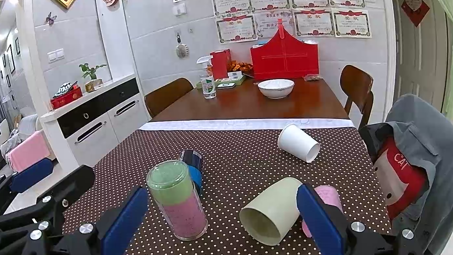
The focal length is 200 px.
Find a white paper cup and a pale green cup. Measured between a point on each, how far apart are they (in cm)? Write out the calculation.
White paper cup: at (299, 143), depth ≈ 43.9 cm
Pale green cup: at (271, 212), depth ≈ 25.8 cm
Gap in the image plane ≈ 13.9 cm
Depth gap = 43.9 - 25.8 = 18.1 cm
Distance = √(gap in the image plane² + depth gap²) = √(13.9² + 18.1²) = 22.8 cm
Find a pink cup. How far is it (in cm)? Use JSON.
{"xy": [327, 195], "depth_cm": 27.6}
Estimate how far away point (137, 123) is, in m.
1.68
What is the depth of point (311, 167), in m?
0.42
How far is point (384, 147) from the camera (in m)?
0.56
